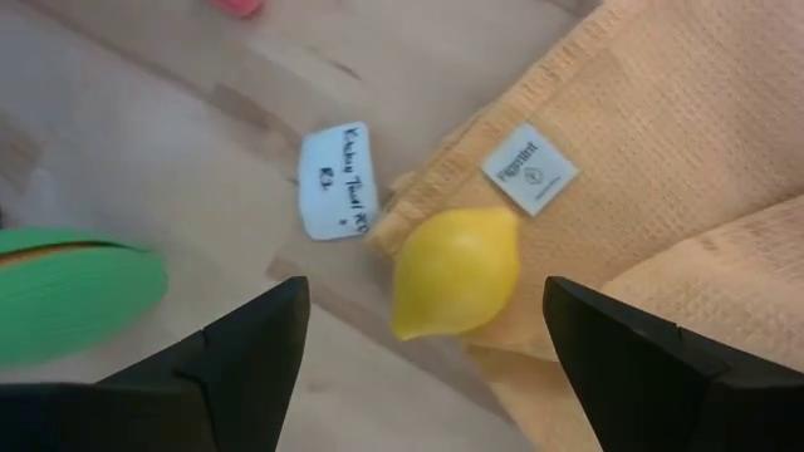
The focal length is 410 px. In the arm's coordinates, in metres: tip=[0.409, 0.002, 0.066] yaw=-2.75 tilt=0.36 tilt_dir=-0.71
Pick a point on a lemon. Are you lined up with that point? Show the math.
Lemon: at (456, 271)
Going straight down, the gripper lands at: (445, 272)
Error right in the picture ≈ 0.004 m
Error up in the picture ≈ 0.001 m
Picture right, in the arm's axes = (cos(yaw), sin(yaw)) = (cos(-2.75), sin(-2.75)) = (-0.924, -0.382)
Picture up, in the arm's axes = (-sin(yaw), cos(yaw)) = (0.382, -0.924)
Move = error right * picture right + error up * picture up = 0.004 * (-0.924, -0.382) + 0.001 * (0.382, -0.924) = (-0.003, -0.002) m
Target = tip + move = (0.409, 0.002) + (-0.003, -0.002) = (0.406, 0.000) m
Distance to move = sqrt((-0.003)^2 + (-0.002)^2) = 0.004 m
Lined up (within 0.02 m)? 0.004 < 0.02, so yes
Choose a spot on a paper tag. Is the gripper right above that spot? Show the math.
Paper tag: at (525, 167)
Going straight down, the gripper lands at: (445, 272)
Error right in the picture ≈ 0.030 m
Error up in the picture ≈ 0.038 m
Picture right, in the arm's axes = (cos(yaw), sin(yaw)) = (cos(-2.75), sin(-2.75)) = (-0.924, -0.382)
Picture up, in the arm's axes = (-sin(yaw), cos(yaw)) = (0.382, -0.924)
Move = error right * picture right + error up * picture up = 0.030 * (-0.924, -0.382) + 0.038 * (0.382, -0.924) = (-0.013, -0.047) m
Target = tip + move = (0.409, 0.002) + (-0.013, -0.047) = (0.396, -0.045) m
Distance to move = sqrt((-0.013)^2 + (-0.047)^2) = 0.049 m
Lined up (within 0.02 m)? 0.049 >= 0.02, so no
